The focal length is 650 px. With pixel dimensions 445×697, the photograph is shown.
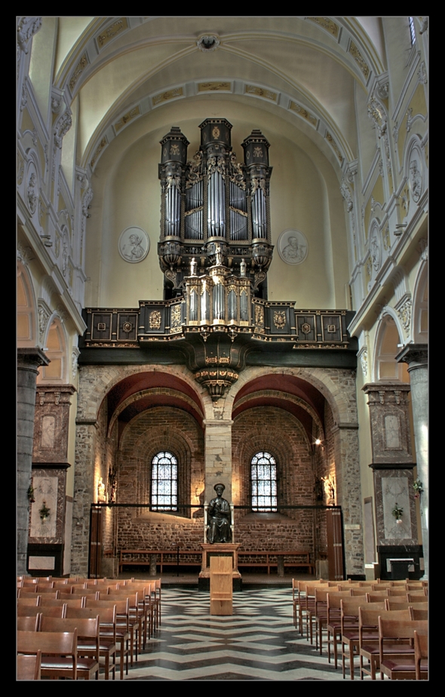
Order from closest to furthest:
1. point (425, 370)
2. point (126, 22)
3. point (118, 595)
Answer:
point (118, 595) < point (425, 370) < point (126, 22)

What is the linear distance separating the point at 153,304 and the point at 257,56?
7.67m

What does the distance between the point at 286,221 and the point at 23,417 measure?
11.8m

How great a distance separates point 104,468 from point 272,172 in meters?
11.0

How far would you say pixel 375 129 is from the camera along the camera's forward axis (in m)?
15.1

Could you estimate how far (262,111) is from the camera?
21281 mm

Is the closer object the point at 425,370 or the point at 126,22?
the point at 425,370

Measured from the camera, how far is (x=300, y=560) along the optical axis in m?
22.1

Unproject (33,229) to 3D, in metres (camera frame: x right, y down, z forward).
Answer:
(-3.32, -2.09, 11.48)

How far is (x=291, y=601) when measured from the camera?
572 inches

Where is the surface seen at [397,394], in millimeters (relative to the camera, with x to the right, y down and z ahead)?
(4407, 1156, 16438)

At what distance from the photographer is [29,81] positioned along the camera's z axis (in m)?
12.0

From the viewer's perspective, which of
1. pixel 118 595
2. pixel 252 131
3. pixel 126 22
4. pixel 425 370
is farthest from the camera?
pixel 252 131

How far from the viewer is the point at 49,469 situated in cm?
1617

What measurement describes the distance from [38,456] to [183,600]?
5.01 metres

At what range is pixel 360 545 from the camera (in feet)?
57.0

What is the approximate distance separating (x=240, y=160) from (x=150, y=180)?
9.90 ft

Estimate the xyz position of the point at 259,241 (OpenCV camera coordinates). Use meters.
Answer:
(1.06, -3.03, 18.52)

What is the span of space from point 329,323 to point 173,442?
27.0 ft

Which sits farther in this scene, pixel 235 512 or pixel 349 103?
pixel 235 512

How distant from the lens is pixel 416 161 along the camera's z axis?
1219cm

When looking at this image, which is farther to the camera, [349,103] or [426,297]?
[349,103]

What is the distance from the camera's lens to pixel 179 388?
71.1 feet
